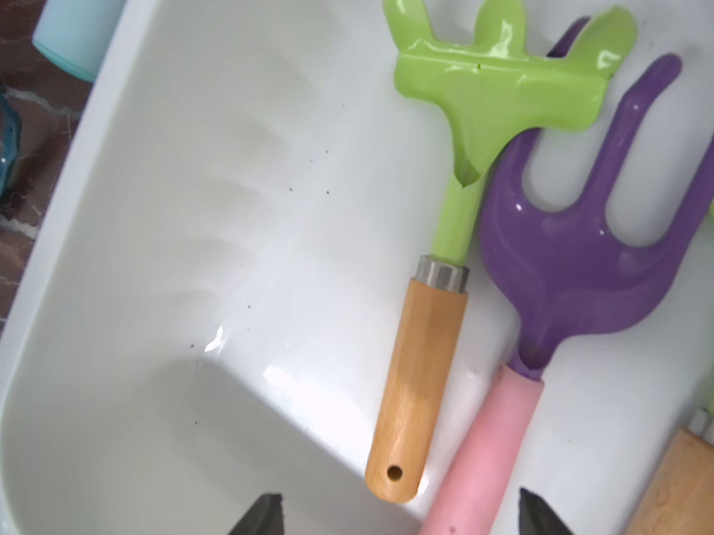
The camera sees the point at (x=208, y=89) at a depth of 11.7 cm.
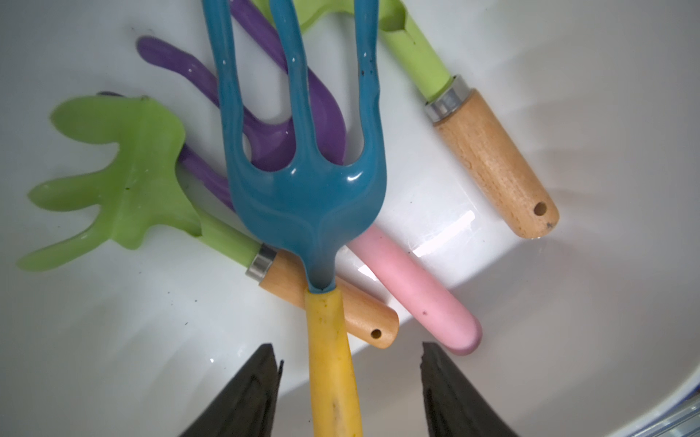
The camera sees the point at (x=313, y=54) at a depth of 11.0 cm.
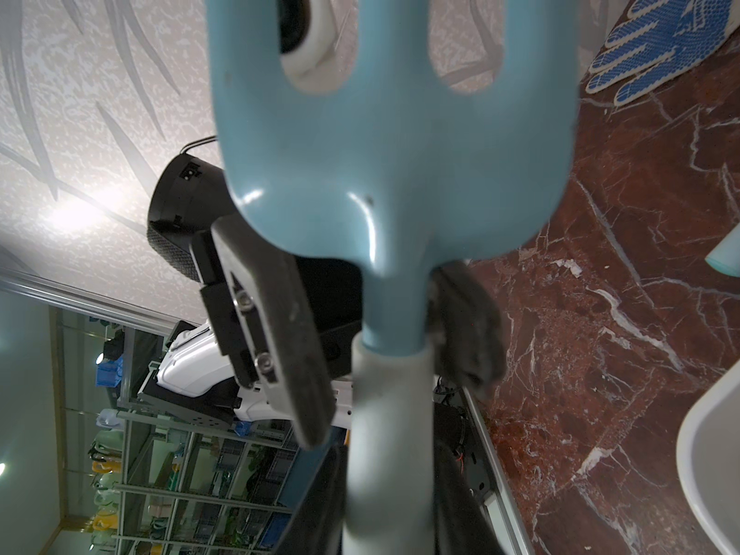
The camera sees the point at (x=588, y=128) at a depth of 43.8 cm.
